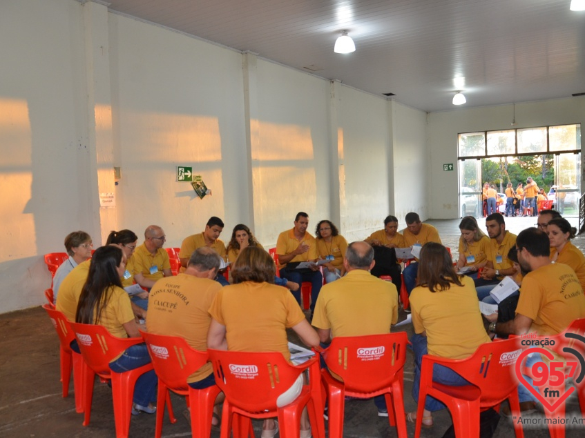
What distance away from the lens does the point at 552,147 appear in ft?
50.2

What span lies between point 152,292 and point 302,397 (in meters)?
1.05

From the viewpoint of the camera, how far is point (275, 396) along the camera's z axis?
237cm

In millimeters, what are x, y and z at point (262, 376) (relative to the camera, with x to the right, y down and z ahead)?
(-141, 733, 2326)

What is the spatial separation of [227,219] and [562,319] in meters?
6.37

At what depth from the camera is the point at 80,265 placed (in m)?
3.32

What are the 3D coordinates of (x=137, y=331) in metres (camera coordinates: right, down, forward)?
(-0.91, 0.66, 2.95)

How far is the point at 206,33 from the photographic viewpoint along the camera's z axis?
309 inches

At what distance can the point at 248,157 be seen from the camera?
8966mm

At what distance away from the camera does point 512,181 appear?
19.6m

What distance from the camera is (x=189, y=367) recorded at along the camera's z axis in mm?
2580

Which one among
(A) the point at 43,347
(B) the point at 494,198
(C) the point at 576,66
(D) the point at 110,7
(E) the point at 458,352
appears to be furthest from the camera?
(B) the point at 494,198

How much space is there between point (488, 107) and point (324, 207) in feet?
25.9

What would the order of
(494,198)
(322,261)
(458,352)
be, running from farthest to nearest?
(494,198) > (322,261) > (458,352)

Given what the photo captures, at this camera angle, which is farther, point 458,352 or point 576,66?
point 576,66

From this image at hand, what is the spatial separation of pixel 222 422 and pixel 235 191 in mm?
6563

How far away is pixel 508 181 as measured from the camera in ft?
63.6

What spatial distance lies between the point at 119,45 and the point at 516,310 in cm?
605

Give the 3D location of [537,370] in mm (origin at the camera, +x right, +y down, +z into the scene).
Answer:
(1318, 813, 2723)

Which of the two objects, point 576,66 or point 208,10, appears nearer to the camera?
point 208,10

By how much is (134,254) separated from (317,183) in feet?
22.1

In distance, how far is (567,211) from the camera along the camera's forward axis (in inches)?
614

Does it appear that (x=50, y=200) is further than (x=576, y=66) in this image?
No
